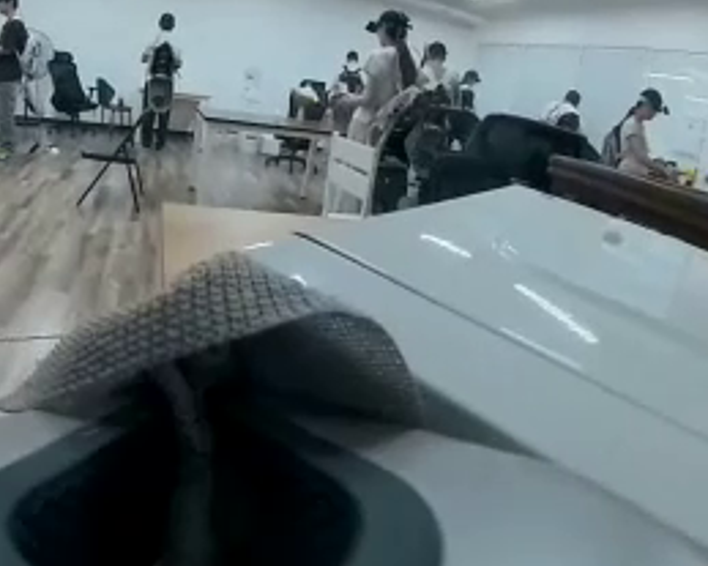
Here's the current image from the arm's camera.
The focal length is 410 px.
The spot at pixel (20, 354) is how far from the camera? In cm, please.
118.2cm or so.
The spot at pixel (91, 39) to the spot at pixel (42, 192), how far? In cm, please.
approx 294.3cm
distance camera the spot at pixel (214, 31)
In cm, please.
Maybe 444.7cm.
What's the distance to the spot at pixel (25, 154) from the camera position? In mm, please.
Approximately 3055mm.
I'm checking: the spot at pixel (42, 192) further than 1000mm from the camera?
yep
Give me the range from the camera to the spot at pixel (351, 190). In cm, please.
About 190.6cm.
